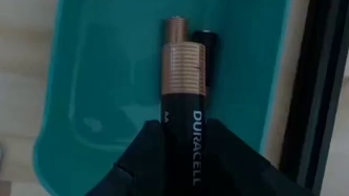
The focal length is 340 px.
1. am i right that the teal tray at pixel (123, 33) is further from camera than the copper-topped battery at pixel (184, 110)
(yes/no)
Yes.
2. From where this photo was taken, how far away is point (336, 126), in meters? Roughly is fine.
About 0.25 meters.
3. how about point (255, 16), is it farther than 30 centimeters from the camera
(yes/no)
No.
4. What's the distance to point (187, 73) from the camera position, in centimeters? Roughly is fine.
That's 11 centimeters.
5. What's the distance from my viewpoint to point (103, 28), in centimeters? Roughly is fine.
Roughly 19 centimeters from the viewpoint.
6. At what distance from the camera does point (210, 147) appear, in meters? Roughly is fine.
The depth is 0.09 meters.
